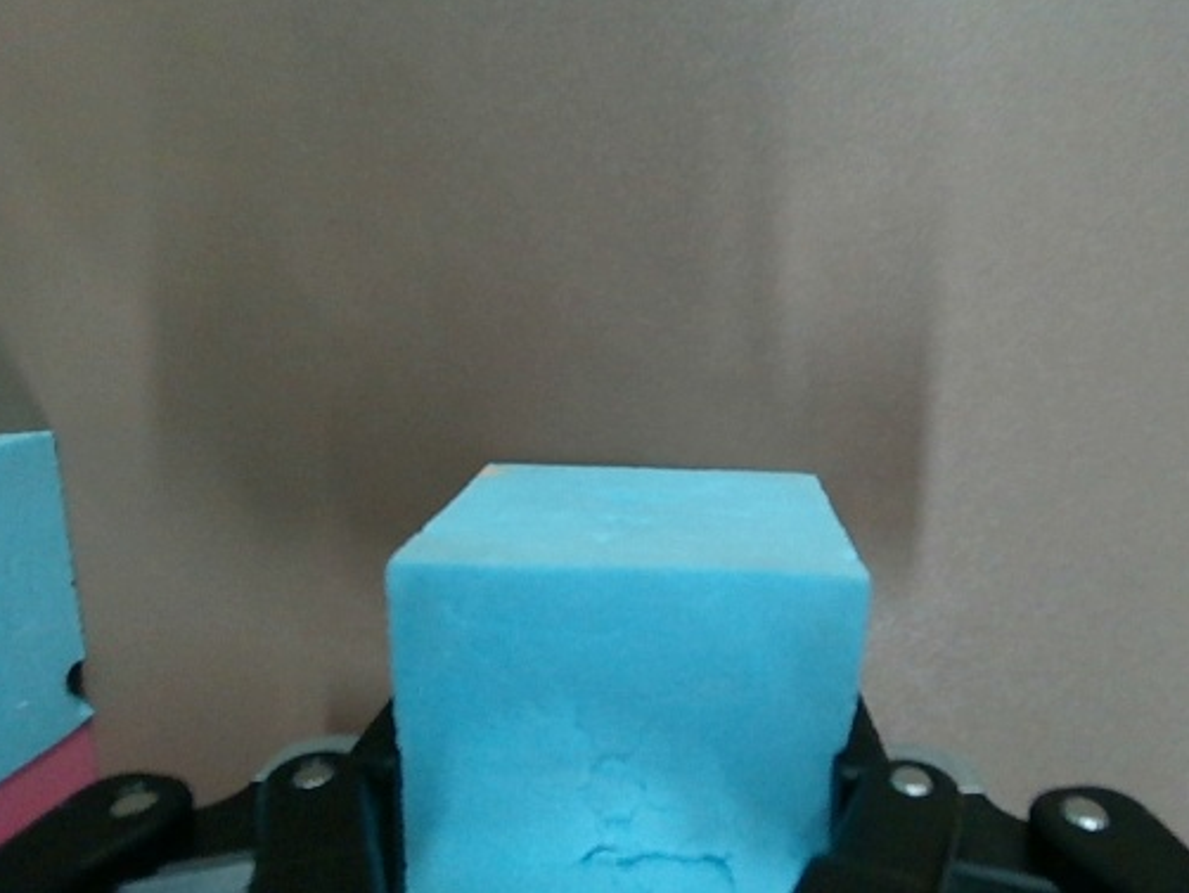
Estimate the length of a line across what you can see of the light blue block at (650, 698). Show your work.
True size: about 5.8 cm
Endpoints: (396, 698), (856, 698)
Size in pixels = 856 - 396 = 460 px
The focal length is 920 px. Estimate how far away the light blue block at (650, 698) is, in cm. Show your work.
Distance = focal length * true size / size in pixels = 920 * 5.8 / 460 = 11.6 cm
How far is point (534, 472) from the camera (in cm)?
16.4
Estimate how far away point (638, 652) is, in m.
0.113
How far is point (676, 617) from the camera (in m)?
0.113
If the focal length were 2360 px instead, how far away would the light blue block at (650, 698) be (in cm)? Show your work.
Distance = focal length * true size / size in pixels = 2360 * 5.8 / 460 = 29.8 cm
